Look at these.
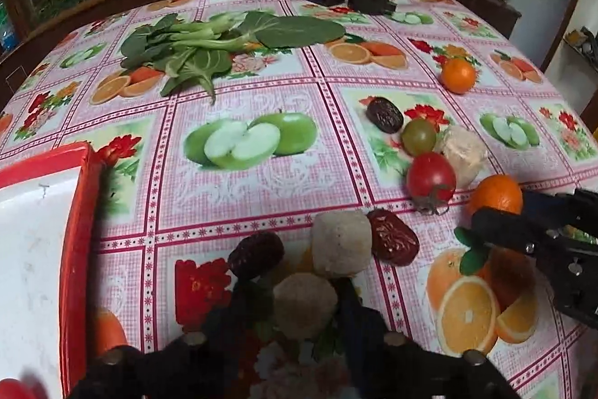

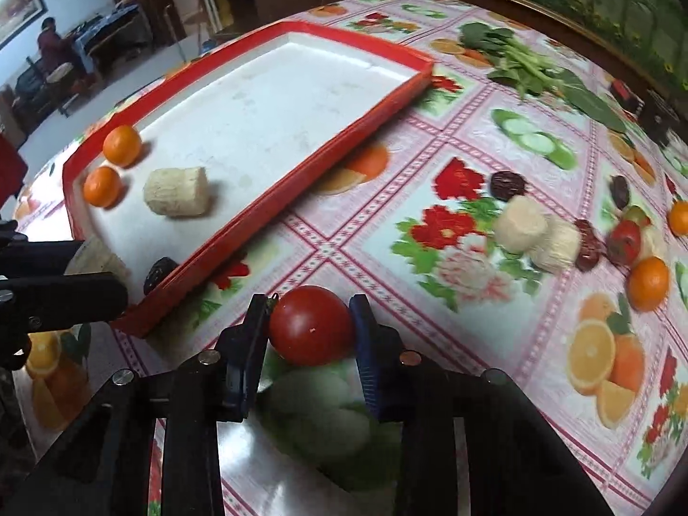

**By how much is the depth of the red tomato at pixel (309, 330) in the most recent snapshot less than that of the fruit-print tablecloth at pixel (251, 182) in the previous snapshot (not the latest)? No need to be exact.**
6 centimetres.

